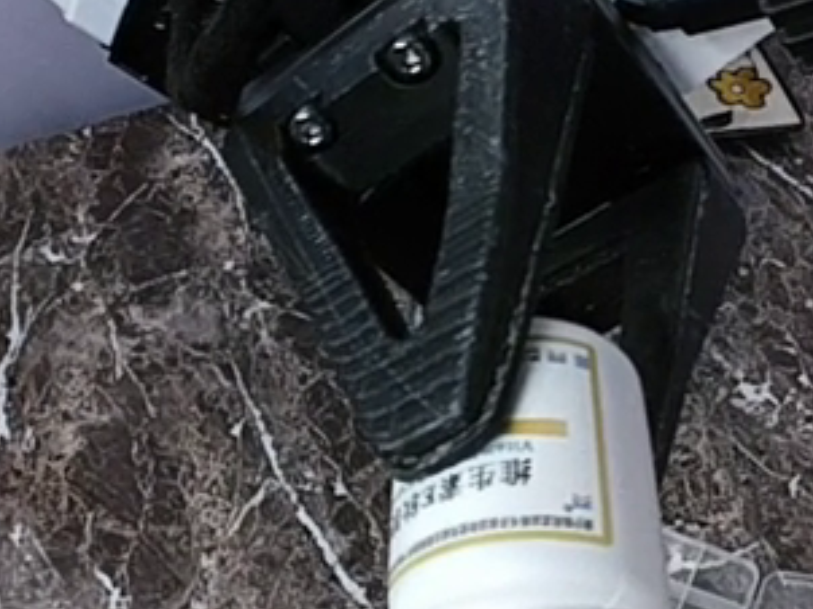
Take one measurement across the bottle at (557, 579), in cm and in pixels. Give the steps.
Physical size ≈ 3.1 cm
Edges: (391, 579), (666, 579)
Size in the image = 666 − 391 = 275 px
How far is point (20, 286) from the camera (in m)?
0.555
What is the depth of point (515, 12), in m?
0.129
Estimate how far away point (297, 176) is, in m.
0.145
